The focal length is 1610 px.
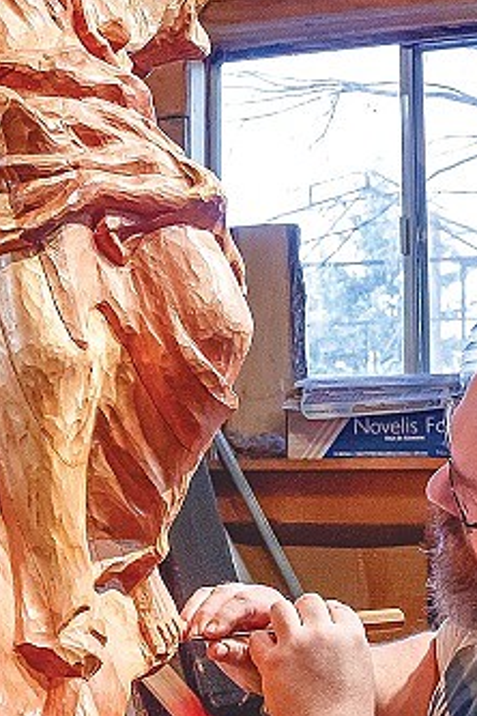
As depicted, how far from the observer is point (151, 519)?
1.21m

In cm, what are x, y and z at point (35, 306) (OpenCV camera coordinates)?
(-14, -4, 113)

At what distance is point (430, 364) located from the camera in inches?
115

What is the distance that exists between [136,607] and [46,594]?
108mm

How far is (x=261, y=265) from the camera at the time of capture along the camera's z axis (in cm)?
290

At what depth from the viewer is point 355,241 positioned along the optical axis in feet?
9.87

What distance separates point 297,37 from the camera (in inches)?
117

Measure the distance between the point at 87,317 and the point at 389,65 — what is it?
1963mm

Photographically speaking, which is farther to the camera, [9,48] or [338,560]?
[338,560]

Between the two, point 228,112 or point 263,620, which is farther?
point 228,112

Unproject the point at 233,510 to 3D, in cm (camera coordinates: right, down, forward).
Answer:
(-1, 27, 286)

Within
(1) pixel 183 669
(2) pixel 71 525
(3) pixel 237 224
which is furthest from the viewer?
(3) pixel 237 224

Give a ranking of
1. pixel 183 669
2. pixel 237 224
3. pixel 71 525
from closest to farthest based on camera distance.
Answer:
1. pixel 71 525
2. pixel 183 669
3. pixel 237 224

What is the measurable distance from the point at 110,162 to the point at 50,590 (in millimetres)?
315

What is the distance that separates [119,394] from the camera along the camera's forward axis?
1.19 metres

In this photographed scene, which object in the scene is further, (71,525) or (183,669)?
(183,669)

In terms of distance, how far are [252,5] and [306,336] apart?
2.03ft

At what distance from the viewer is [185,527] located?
8.36 ft

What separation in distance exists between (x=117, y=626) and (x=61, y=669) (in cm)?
9

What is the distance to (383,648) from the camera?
4.87ft

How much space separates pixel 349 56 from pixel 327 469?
2.63ft

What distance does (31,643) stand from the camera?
105 centimetres

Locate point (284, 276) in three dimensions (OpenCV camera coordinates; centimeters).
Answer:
(8, -15, 289)
